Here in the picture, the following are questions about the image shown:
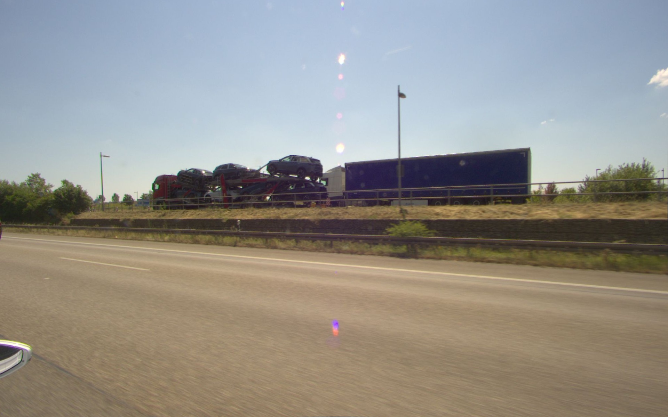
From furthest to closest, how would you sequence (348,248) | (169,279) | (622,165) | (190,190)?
(622,165), (190,190), (348,248), (169,279)

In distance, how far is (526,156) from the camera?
21.9 metres

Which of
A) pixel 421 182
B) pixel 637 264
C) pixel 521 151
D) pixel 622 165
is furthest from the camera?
pixel 622 165

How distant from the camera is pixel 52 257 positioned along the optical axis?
12.9 meters

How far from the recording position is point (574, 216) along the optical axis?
43.5 feet

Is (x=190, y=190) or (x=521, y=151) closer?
(x=521, y=151)

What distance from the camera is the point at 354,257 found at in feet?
43.4

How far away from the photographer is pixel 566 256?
43.0 ft

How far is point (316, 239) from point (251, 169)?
15032mm

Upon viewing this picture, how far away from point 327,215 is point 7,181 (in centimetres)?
5794

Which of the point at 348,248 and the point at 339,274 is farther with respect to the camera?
the point at 348,248

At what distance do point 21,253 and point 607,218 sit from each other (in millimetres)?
23305

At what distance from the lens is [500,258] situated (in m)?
11.4

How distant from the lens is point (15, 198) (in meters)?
46.7

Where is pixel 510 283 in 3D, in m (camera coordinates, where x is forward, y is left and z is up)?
(8.04, -4.14, -1.56)

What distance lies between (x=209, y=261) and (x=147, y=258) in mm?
2827

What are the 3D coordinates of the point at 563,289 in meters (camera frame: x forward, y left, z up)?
(7.44, -4.99, -1.57)

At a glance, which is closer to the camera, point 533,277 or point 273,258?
point 533,277

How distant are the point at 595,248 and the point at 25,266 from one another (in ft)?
57.7

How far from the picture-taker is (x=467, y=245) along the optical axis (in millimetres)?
12262

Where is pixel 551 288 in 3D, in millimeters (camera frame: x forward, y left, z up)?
(7561, -4815, -1570)

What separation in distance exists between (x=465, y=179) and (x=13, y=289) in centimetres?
2336

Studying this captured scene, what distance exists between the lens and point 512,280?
8364 mm
